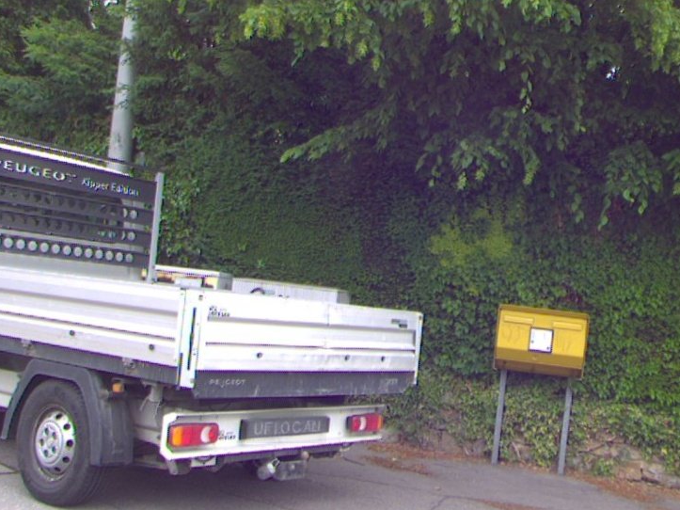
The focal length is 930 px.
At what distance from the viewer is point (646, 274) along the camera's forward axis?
339 inches

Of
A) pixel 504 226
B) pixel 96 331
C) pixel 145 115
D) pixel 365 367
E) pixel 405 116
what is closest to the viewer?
pixel 96 331

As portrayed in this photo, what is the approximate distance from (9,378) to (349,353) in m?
2.38

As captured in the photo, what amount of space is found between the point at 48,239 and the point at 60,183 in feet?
1.43

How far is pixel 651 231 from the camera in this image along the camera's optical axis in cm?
868

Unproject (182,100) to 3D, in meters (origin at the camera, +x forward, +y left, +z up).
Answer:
(12.06, 1.92, 1.85)

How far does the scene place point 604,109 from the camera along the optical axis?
812 cm

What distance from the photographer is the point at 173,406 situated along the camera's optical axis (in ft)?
18.0

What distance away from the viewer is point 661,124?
788 cm

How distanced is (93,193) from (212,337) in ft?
10.6

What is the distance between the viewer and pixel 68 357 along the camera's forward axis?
18.2 ft

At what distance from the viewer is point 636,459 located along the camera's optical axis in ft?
28.6

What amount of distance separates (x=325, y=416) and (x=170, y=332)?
4.92 ft

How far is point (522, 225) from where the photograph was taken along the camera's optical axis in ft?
29.0

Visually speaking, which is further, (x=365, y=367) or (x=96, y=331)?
(x=365, y=367)

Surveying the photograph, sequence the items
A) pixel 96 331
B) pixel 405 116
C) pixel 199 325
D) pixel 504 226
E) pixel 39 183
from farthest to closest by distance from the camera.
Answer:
pixel 504 226 > pixel 405 116 > pixel 39 183 > pixel 96 331 > pixel 199 325

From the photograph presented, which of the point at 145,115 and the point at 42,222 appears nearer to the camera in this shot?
the point at 42,222

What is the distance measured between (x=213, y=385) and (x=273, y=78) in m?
4.39

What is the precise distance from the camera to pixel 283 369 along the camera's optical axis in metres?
5.35

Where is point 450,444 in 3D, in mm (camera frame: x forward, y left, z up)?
(9103, -1102, -1814)

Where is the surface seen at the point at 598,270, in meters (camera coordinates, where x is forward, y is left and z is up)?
(8.68, -2.49, -0.14)

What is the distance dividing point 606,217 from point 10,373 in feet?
17.7
